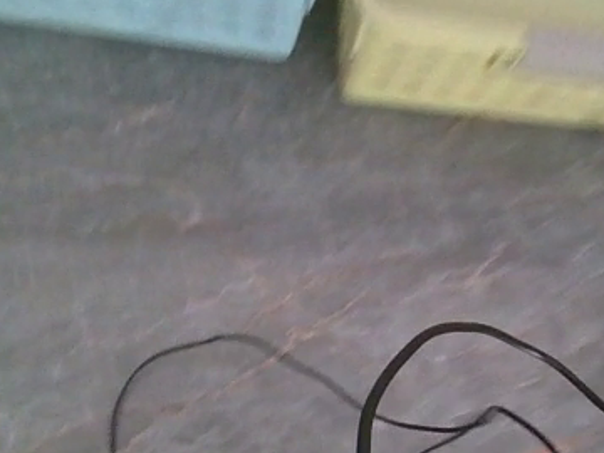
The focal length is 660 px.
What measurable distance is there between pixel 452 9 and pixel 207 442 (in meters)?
0.240

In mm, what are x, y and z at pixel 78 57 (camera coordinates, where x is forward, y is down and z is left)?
(309, -74, 99)

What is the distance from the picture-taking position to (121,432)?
26.6 centimetres

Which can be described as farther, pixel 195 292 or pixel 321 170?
pixel 321 170

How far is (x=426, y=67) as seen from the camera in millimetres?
278

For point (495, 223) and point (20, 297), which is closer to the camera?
point (20, 297)

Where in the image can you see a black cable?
[452, 326]

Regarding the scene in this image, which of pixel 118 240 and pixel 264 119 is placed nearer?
pixel 118 240

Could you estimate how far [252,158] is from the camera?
306mm

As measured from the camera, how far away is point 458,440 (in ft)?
0.923

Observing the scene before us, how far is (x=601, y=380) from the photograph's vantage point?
29.8 centimetres

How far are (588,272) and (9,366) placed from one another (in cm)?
26.3

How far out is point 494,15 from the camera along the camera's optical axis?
34.2 centimetres

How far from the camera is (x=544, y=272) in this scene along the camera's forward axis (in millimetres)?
310

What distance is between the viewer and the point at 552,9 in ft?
1.141

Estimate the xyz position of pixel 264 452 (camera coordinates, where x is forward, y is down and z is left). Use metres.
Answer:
(0.270, 0.094, 0.016)

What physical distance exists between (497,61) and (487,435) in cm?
16.0
